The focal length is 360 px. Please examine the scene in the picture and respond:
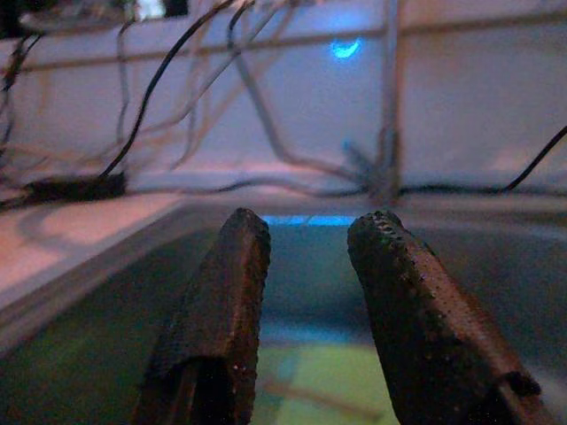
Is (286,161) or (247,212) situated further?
(286,161)

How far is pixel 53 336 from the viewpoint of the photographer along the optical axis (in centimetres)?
25.2

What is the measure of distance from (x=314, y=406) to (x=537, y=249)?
26.0 cm

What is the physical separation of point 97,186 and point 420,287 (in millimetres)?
553

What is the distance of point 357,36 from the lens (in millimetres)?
411

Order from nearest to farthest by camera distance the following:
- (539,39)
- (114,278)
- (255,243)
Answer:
(255,243) → (114,278) → (539,39)

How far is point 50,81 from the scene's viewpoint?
54.1cm

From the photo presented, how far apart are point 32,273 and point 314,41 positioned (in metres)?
0.384

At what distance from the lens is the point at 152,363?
0.061m

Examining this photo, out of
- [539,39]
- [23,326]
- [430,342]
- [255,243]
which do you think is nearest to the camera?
[430,342]

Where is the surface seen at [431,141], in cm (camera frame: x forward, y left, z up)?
(43.5, -18.4, 8.3)

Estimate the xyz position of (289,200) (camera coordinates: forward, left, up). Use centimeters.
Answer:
(46.6, -1.0, 1.1)

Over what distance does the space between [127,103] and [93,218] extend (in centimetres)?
17.5

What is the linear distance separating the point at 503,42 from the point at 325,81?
0.641 ft

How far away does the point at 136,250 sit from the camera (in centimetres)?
35.4

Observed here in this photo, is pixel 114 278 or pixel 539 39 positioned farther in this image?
pixel 539 39

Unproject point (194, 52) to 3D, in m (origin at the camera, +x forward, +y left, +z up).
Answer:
(0.460, 0.112, 0.202)

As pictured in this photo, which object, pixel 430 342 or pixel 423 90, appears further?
pixel 423 90

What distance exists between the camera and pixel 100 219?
44.9cm

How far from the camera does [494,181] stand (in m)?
0.428

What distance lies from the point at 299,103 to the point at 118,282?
0.968 feet

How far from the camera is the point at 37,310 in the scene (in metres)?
0.256

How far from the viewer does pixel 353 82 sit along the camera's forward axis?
16.83 inches
